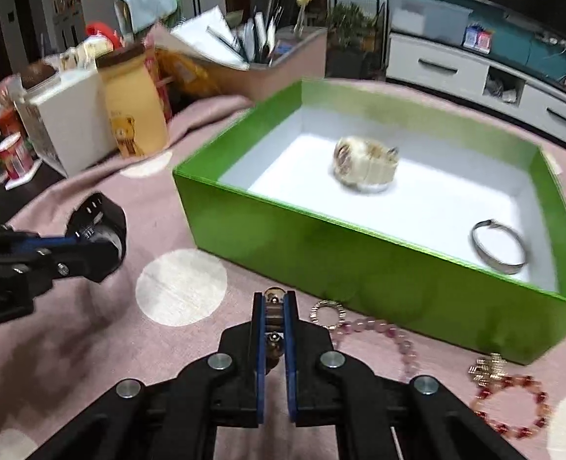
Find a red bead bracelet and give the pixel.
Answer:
(512, 407)

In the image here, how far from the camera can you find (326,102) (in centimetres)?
31.0

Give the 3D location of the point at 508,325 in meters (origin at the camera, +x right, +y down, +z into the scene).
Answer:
(0.130, 0.056, 0.132)

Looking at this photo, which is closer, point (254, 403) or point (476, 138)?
point (254, 403)

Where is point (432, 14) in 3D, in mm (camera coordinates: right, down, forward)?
(831, -1176, 1197)

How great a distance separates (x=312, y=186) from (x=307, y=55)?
0.918 ft

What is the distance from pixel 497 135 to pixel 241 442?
0.33 metres

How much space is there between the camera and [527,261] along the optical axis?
202mm

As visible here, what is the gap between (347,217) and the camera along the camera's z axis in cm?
25.2

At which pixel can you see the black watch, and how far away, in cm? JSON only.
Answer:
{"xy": [99, 225], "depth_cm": 15.9}

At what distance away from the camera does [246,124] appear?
242mm

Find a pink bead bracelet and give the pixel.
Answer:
(379,328)

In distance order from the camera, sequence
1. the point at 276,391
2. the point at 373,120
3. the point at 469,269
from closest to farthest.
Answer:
the point at 469,269 → the point at 276,391 → the point at 373,120

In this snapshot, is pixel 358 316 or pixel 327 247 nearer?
pixel 327 247

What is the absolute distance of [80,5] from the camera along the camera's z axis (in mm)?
2074

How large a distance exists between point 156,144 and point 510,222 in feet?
1.34

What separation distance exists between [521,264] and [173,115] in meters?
0.49

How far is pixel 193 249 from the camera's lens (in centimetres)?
23.4

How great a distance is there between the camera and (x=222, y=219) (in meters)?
0.19

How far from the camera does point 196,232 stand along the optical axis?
0.715 feet

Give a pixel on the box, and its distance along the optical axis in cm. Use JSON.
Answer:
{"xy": [379, 269], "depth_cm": 15.3}
